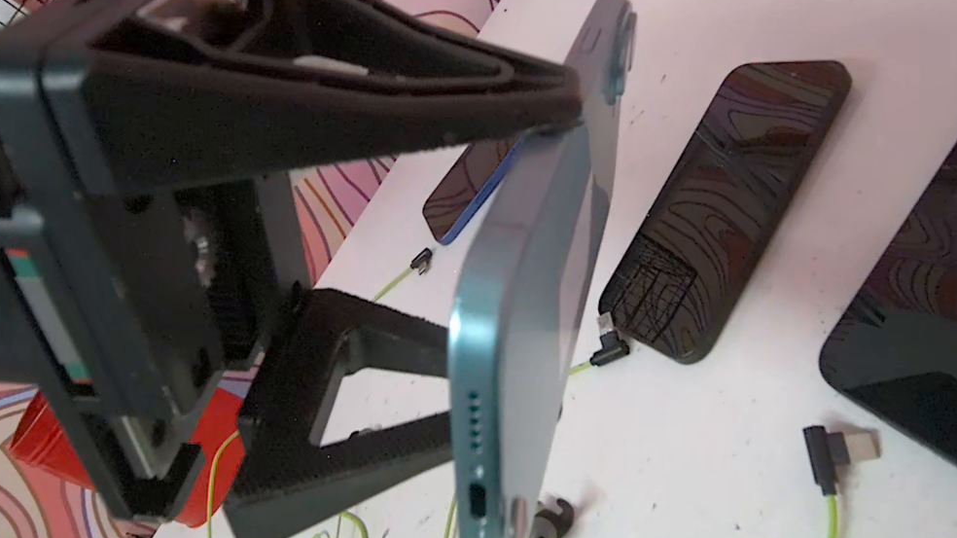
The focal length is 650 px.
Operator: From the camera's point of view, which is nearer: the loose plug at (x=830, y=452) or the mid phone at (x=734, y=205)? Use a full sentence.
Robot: Depth-wise, of the loose plug at (x=830, y=452) and the mid phone at (x=734, y=205), the nearer is the loose plug.
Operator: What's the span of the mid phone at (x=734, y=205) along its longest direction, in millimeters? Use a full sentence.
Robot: Measured end to end, the mid phone at (x=734, y=205) is approximately 151 millimeters.
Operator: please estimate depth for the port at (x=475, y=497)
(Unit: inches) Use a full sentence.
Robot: The distance between the lens and the port at (x=475, y=497) is 3.6 inches.
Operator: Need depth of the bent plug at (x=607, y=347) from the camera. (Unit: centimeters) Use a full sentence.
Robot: The bent plug at (x=607, y=347) lies at roughly 31.5 centimeters from the camera.
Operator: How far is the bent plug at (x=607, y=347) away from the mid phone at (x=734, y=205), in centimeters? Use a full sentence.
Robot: The 3D distance between the bent plug at (x=607, y=347) and the mid phone at (x=734, y=205) comes to 8.7 centimeters.
